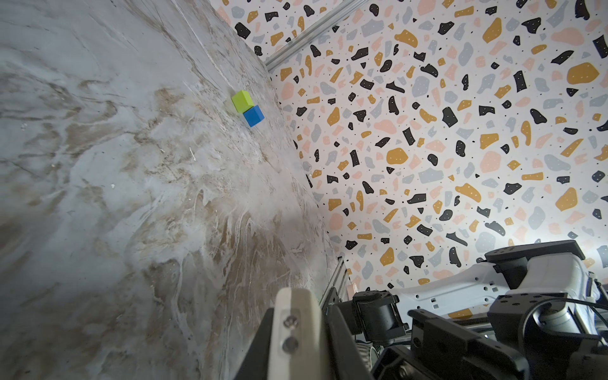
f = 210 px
- If I'm looking through this camera, how far away is point (216,325)? No need to be exact.
- approximately 227 millimetres
- how much behind point (65,30) is point (408,172)
No need to be exact.
- approximately 518 millimetres
- Report the point-to-point distance between point (408,172) and point (216,325). No need to be exact.
- approximately 696 millimetres
